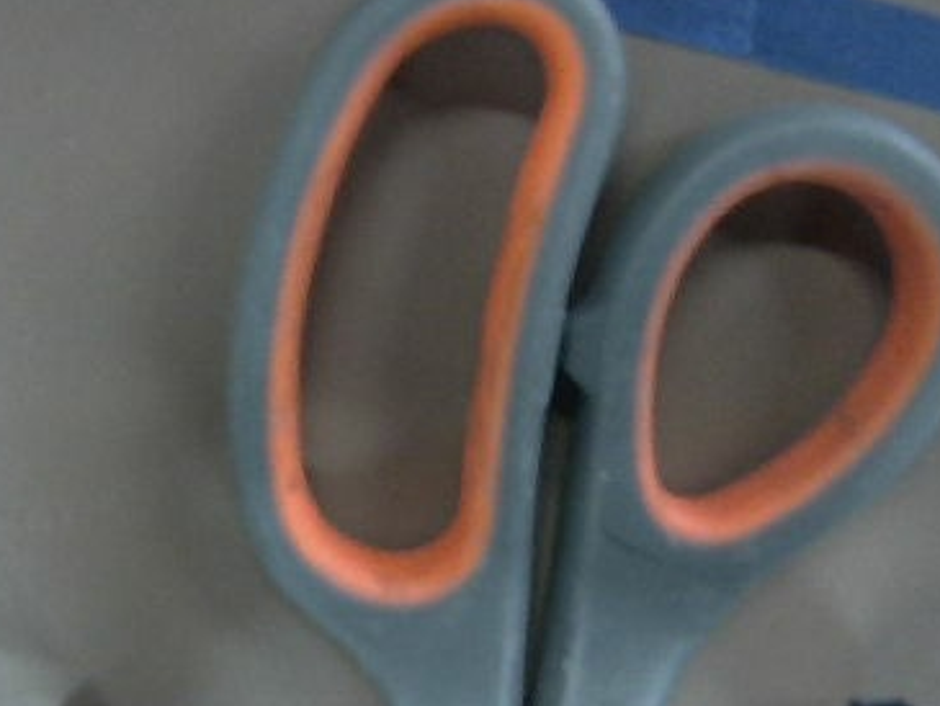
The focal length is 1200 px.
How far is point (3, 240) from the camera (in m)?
0.131
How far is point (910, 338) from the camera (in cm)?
13.1
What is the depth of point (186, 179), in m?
0.131
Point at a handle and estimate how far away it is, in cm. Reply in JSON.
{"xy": [433, 614], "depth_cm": 13.6}
